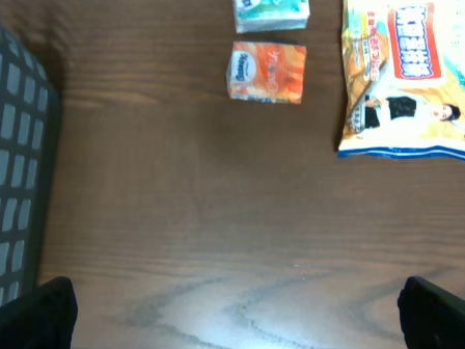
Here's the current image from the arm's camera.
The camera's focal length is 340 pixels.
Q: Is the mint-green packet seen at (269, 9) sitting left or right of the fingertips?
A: right
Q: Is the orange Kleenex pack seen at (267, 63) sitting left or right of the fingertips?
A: right
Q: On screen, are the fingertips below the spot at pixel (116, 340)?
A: nope
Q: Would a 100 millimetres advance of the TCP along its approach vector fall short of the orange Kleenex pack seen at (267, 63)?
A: yep
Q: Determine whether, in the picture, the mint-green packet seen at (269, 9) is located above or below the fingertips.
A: above
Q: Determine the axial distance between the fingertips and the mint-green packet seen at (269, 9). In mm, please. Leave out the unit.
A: 298
